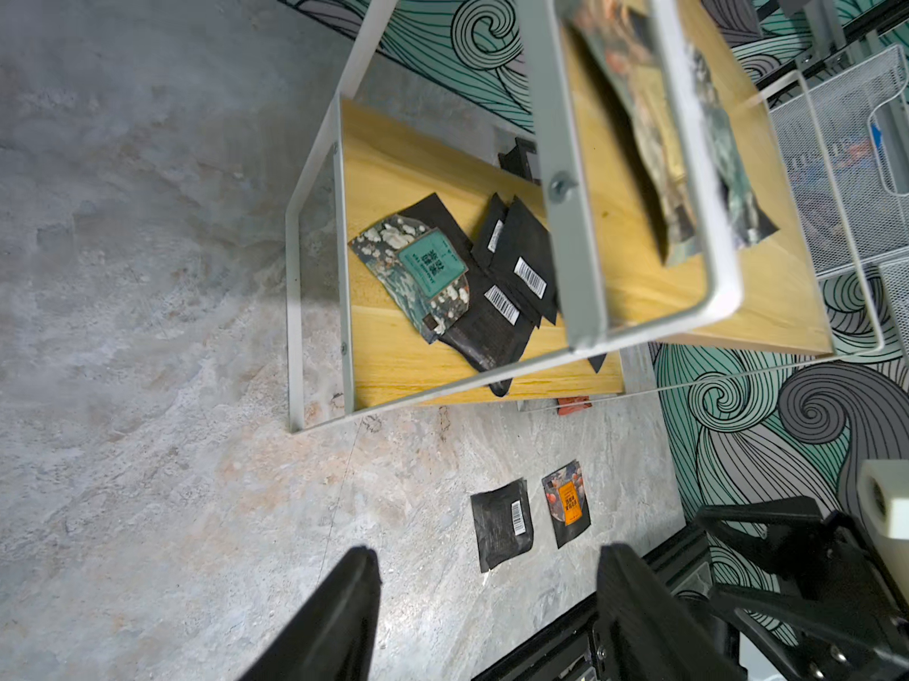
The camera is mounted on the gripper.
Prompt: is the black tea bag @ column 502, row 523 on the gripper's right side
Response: yes

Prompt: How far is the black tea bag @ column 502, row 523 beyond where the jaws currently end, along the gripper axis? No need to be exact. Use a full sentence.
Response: Looking down the gripper's axis, the fingertips are behind the black tea bag @ column 502, row 523 by 26cm.

